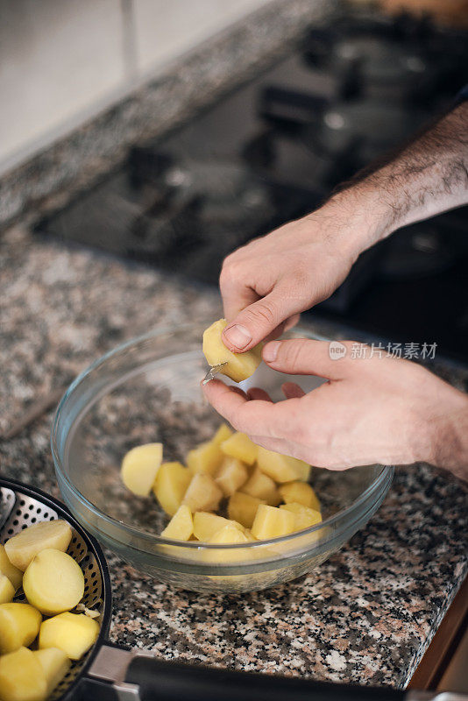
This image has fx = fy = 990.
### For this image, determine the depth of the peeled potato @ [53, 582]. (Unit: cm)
65.4 cm.

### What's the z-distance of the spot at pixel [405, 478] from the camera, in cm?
83.6 cm.

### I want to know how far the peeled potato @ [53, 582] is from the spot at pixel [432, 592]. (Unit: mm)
280 mm.

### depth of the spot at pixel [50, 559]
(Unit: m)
0.662 m.

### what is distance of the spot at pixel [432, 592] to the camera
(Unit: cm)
73.7 cm.

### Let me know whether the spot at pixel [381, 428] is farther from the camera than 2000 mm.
Nope.

